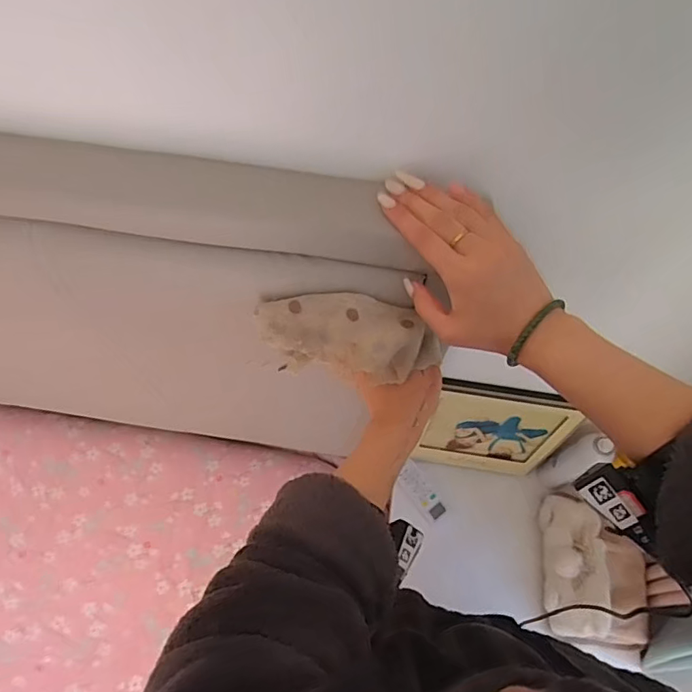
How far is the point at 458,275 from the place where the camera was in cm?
38.4

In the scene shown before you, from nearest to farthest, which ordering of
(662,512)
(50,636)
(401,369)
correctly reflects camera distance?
(662,512) → (401,369) → (50,636)

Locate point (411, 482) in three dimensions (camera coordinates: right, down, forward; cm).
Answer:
(12.5, 26.1, 96.0)

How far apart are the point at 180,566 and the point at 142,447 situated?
242 millimetres

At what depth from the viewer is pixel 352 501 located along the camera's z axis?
39.2 cm

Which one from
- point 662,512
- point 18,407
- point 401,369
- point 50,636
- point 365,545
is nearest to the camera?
point 662,512

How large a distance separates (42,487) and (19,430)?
13.3 cm

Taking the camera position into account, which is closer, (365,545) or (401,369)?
(365,545)

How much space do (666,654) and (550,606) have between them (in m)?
0.184

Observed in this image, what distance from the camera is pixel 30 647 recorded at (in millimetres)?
854

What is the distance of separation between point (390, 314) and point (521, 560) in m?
0.714

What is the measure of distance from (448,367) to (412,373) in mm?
294

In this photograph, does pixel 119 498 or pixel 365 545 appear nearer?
pixel 365 545

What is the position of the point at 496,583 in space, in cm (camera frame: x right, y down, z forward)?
(27.7, 43.8, 92.7)

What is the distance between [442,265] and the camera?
0.387m

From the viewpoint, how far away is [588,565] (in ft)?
2.785

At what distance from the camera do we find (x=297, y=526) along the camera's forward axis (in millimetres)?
370

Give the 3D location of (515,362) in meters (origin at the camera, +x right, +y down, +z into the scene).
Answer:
(0.134, 0.013, 0.397)

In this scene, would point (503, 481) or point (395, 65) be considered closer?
point (395, 65)

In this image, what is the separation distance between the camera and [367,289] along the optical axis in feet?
1.464

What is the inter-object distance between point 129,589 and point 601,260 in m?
1.017

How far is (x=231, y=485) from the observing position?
0.972 meters

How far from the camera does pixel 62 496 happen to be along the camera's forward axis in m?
0.956
